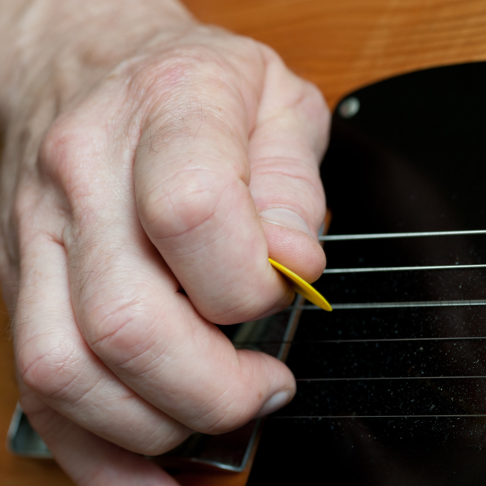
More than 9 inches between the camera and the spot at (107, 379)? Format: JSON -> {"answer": false}
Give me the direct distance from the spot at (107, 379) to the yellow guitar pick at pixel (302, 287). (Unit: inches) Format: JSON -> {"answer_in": 1.9}
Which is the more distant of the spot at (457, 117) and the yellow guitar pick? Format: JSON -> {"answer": "spot at (457, 117)"}
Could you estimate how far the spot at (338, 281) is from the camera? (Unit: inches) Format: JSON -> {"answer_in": 8.3}
